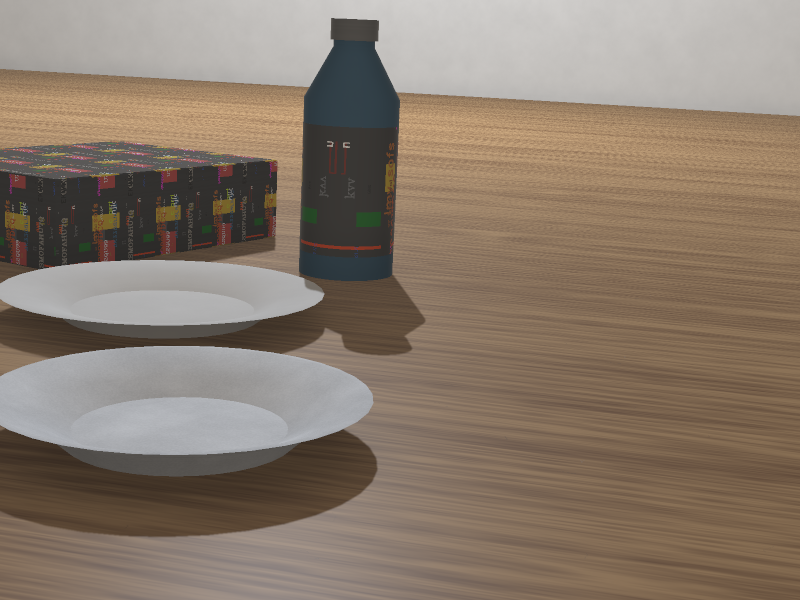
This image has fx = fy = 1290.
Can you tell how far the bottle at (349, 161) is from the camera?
79.5 cm or so.
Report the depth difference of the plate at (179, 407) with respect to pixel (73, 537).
Around 12.3 cm deeper.
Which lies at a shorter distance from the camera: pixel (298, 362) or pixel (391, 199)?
That's pixel (298, 362).
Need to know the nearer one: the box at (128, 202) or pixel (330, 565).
The closer one is pixel (330, 565).
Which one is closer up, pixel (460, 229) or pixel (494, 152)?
I'd say pixel (460, 229).
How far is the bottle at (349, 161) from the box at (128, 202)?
Looks like 15.1 cm.
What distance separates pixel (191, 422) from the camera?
Its depth is about 49.7 cm.
